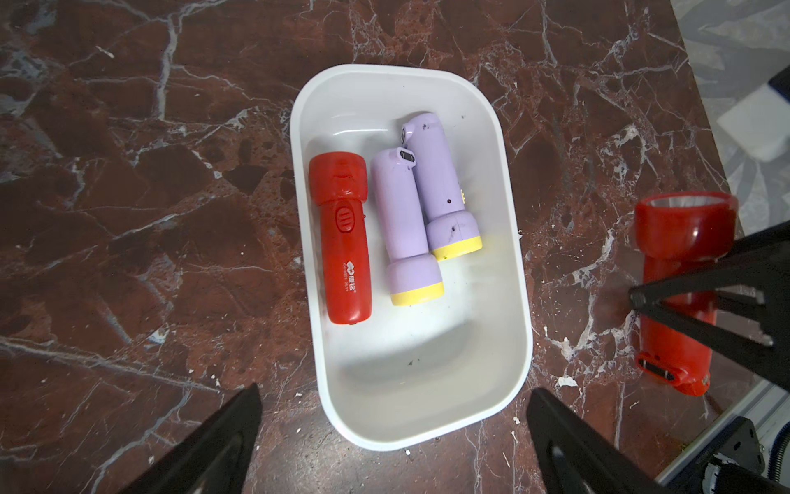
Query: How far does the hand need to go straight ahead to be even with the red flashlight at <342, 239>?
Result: Roughly 12.4 cm.
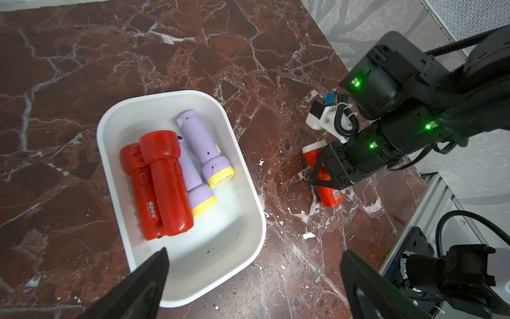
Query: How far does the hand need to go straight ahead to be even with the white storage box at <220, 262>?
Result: Roughly 10.3 cm.
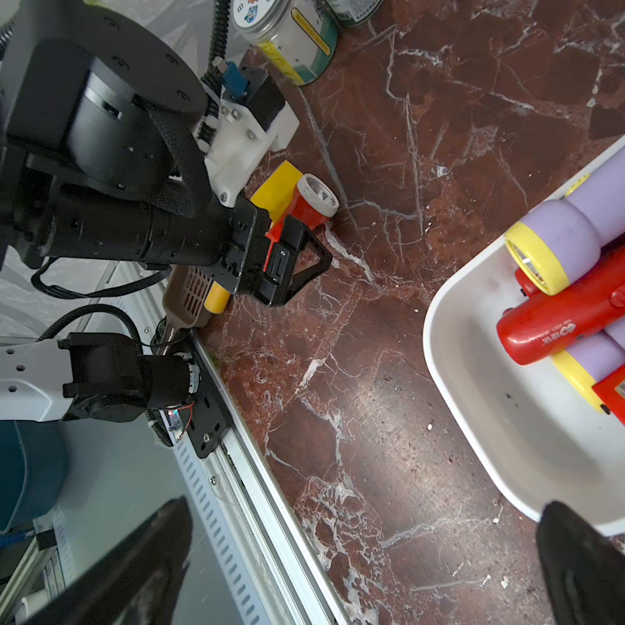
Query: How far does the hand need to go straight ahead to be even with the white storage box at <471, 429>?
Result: Roughly 11.3 cm.
